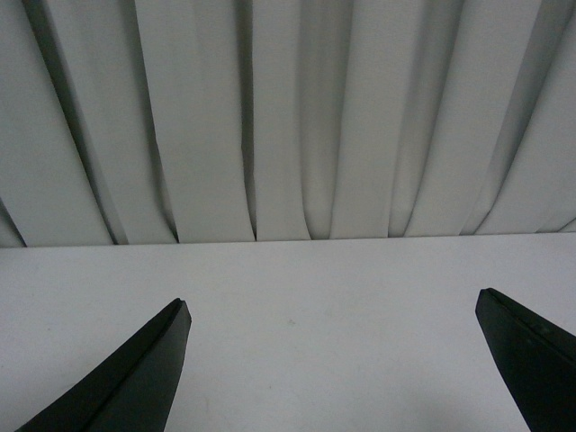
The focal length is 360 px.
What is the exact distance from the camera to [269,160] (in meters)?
0.495

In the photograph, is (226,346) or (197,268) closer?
(226,346)

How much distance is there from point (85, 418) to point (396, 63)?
453 millimetres

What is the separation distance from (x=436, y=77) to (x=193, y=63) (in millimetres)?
307

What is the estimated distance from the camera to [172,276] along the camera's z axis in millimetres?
523

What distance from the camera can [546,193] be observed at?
0.552 m

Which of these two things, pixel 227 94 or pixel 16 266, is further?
pixel 16 266

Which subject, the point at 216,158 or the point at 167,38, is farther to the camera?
the point at 216,158

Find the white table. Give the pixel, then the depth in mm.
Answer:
[306,351], 409 mm

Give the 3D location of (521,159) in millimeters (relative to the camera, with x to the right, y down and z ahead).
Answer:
(337, -88, 513)

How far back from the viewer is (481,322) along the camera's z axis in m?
0.098

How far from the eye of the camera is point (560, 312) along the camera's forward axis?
46.0cm

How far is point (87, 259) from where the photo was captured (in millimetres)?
558

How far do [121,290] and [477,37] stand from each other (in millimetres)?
555

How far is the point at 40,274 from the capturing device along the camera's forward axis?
0.528 meters

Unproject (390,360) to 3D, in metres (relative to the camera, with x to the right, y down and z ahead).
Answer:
(0.113, 0.156, 0.397)

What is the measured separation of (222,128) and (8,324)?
1.201 ft

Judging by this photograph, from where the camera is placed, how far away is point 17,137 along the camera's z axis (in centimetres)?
46.9
